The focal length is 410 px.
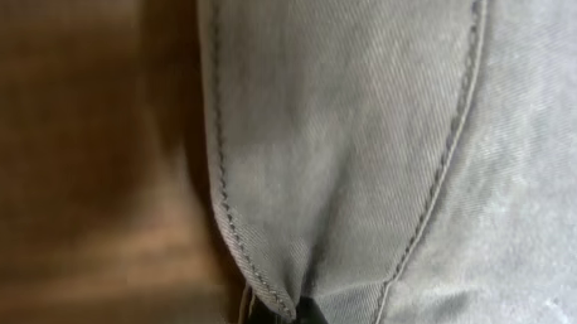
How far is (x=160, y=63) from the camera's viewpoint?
3.03 inches

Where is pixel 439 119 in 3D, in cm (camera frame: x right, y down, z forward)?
(3.6, -1.0, 9.8)

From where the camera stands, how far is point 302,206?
95mm

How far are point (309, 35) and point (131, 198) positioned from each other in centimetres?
4.9

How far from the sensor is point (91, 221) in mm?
80

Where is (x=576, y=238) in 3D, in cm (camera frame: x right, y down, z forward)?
(8.9, 2.4, 12.5)

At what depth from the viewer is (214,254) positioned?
90mm

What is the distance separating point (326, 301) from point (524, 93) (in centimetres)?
7.3

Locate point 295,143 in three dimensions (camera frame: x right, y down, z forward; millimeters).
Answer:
(2, -4, 90)

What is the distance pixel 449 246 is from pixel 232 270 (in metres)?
0.06

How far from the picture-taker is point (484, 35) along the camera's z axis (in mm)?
95

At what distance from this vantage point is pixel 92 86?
0.242 ft

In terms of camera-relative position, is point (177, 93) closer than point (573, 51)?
Yes

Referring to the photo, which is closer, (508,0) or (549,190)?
(508,0)

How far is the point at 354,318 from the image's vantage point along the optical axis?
0.11 m

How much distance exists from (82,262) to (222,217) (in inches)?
1.14

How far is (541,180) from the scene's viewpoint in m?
0.11

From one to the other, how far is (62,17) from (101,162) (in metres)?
0.03

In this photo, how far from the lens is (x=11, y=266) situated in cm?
7.7

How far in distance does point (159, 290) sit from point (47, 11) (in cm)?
5.8
